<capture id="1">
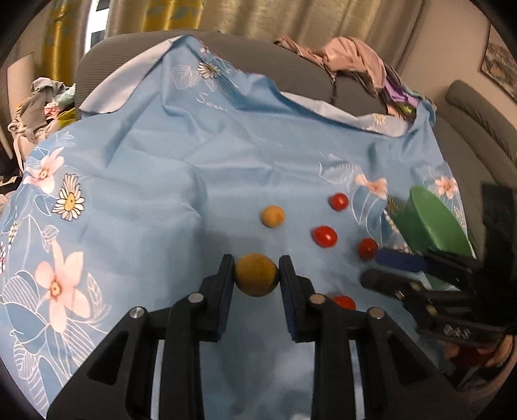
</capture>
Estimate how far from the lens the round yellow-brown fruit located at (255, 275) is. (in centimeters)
10.4 cm
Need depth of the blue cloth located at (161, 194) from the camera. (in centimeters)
18.3 cm
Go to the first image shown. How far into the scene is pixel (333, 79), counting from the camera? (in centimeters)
50.4 cm
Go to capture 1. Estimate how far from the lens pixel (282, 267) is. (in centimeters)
10.8 cm
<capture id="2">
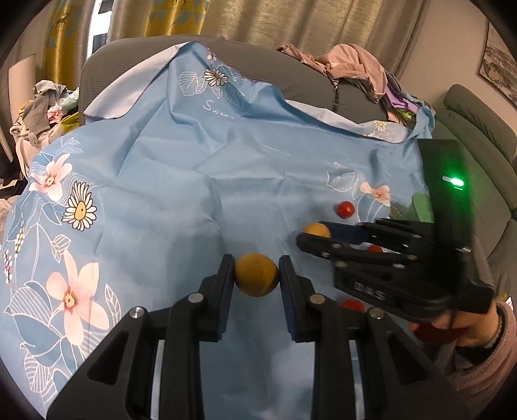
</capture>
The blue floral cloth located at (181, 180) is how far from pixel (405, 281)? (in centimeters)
23.0 cm
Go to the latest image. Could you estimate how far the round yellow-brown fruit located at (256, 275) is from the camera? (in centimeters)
10.3 cm
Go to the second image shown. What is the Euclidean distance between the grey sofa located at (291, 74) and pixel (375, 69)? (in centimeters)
32.3 cm
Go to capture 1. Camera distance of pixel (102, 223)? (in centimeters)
16.3 cm
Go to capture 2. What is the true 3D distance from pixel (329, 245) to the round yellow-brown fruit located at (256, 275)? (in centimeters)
7.9 cm
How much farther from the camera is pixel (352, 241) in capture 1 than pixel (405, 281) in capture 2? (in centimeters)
16.8 cm
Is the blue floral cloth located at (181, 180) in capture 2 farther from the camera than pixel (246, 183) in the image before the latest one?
nope
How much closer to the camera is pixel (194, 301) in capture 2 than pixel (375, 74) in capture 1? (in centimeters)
39.1 cm
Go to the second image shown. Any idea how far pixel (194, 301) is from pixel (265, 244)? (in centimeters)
15.6 cm
